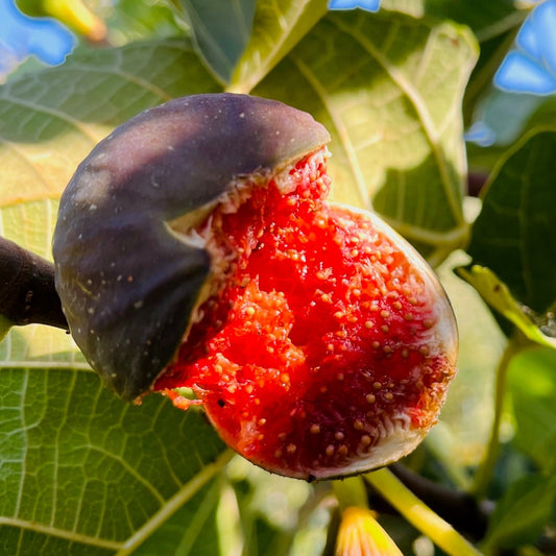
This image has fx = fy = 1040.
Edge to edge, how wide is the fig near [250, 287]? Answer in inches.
Just about 2.2 in.
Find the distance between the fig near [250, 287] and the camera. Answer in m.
Approximately 0.138 m.
